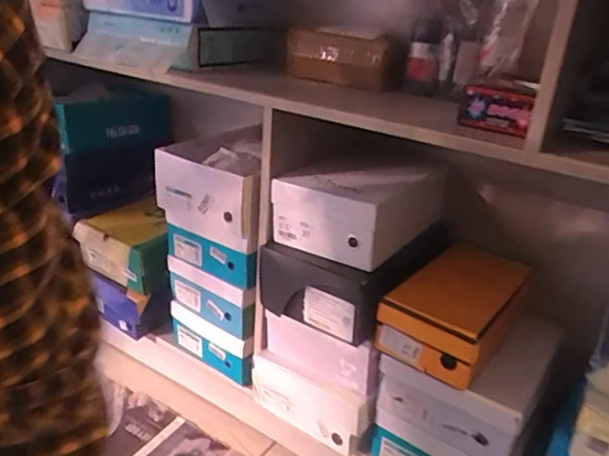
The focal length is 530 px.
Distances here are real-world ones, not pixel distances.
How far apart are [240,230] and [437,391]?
1.429 ft

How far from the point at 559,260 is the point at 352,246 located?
468mm

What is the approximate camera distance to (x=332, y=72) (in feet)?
3.367

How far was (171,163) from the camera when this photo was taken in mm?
1015

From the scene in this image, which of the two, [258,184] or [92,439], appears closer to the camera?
[92,439]

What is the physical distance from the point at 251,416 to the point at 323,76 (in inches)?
28.44

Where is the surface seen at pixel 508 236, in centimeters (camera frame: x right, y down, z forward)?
(41.9, 1.8, 109.1)

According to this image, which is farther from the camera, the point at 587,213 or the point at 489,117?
the point at 587,213

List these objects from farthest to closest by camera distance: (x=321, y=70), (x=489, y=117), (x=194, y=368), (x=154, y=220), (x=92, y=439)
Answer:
(x=154, y=220)
(x=194, y=368)
(x=321, y=70)
(x=489, y=117)
(x=92, y=439)

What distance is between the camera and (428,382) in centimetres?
85.1

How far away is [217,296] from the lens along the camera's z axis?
1.090m

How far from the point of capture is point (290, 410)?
103.2cm

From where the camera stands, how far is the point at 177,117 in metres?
1.442

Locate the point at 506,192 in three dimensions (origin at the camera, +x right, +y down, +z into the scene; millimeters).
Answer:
(382, -67, 1005)

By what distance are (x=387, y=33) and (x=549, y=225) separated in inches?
18.71

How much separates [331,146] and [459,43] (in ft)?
1.125

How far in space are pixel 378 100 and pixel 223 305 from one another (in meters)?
0.506

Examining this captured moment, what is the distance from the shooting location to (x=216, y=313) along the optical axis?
1109 millimetres

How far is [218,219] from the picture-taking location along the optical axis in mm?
990

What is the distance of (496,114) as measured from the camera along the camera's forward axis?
0.727 metres

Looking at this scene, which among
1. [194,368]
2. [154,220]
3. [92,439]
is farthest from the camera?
[154,220]

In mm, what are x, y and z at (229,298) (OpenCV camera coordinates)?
(-149, 140, 1061)

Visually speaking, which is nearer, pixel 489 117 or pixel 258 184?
pixel 489 117
